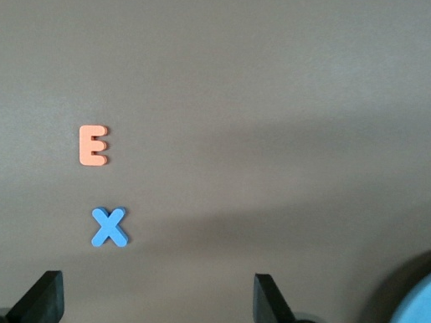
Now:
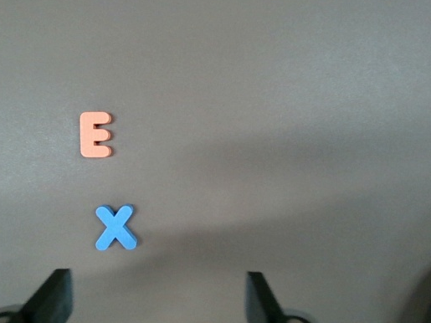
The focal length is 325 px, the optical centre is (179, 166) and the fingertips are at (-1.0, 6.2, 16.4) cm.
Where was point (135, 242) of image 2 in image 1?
[126, 240]
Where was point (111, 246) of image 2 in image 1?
[105, 243]
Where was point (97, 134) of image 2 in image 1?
[94, 145]
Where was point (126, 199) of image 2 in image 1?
[120, 202]
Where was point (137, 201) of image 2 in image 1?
[130, 203]
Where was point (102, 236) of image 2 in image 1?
[97, 234]
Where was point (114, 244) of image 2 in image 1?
[107, 242]
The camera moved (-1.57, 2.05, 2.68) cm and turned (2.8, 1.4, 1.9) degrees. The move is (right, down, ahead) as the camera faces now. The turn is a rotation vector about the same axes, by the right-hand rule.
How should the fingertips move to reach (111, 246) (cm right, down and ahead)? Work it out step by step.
Same point in image 1: (105, 243)
Lens distortion: small
Without the rotation = (105, 243) rotated by (-2.8, -1.4, -1.9) degrees = (98, 263)
Shift in y = 263 - 246 = 17 px
Pixels from centre = 263 - 166 = 97 px
Depth = (focal length · move down - pixels from centre · move ahead) / shift = (325 · 2.05 - 97 · 2.68) / 17 = (666.25 - 259.96) / 17 = 406.29 / 17 = 23.9 cm
Right of the camera = (x - centre x) · depth / focal length = (111 - 179) · 23.9 / 325 = -5.0 cm
Down from the camera = (y - centre y) · depth / focal length = (246 - 166) · 23.9 / 325 = 5.9 cm
Offset = (right, down, depth) - fingertips = (-5.0, 5.9, 23.9) - (-1.0, 6.2, 16.4) = (-4.0, -0.3, 7.5) cm
Between the fingers? no
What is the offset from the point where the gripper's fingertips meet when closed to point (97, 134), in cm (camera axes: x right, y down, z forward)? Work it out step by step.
Same point in image 1: (94, 145)
Lens distortion: small
Without the rotation = (94, 145) rotated by (-2.8, -1.4, -1.9) degrees = (85, 164)
Shift in y = 164 - 134 = 30 px
Pixels from centre = 164 - 166 = -2 px
Depth = (focal length · move down - pixels from centre · move ahead) / shift = (325 · 2.05 - (-2) · 2.68) / 30 = (666.25 - (-5.36)) / 30 = 671.61 / 30 = 22.4 cm
Right of the camera = (x - centre x) · depth / focal length = (97 - 179) · 22.4 / 325 = -5.7 cm
Down from the camera = (y - centre y) · depth / focal length = (134 - 166) · 22.4 / 325 = -2.2 cm
Offset = (right, down, depth) - fingertips = (-5.7, -2.2, 22.4) - (-1.0, 6.2, 16.4) = (-4.7, -8.4, 6.0) cm
Between the fingers? no
